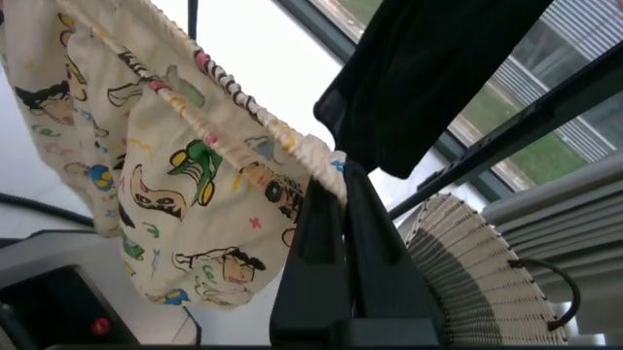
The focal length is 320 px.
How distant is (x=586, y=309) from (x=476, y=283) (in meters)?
0.75

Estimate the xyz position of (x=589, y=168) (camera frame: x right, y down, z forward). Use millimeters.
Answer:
(882, -20, 976)

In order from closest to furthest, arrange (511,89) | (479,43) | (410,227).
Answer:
(479,43) < (410,227) < (511,89)

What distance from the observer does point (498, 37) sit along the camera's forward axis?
16.89 inches

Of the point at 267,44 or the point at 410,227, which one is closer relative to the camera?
the point at 410,227

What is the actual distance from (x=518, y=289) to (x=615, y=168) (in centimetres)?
50.1

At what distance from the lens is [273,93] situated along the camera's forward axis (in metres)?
1.21

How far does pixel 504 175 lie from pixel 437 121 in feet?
3.55

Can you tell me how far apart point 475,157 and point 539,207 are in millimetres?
677

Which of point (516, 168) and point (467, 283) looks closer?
point (467, 283)

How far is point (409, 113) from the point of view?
21.42 inches

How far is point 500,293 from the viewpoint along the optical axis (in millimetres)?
858

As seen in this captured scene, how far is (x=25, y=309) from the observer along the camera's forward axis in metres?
0.54

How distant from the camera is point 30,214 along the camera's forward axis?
27.23 inches

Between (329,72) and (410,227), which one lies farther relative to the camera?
(329,72)

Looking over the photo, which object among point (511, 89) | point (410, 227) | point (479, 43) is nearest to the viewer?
point (479, 43)

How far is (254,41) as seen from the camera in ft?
4.34

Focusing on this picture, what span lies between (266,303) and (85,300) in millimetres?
402

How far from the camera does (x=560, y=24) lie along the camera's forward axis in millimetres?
1010

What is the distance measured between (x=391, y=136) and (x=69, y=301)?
66.6 centimetres

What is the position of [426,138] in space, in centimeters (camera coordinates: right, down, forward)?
(20.6, -6.4, 55.1)

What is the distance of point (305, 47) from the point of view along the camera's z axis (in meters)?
1.42

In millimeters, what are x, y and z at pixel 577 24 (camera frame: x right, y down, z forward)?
(858, -481, 991)
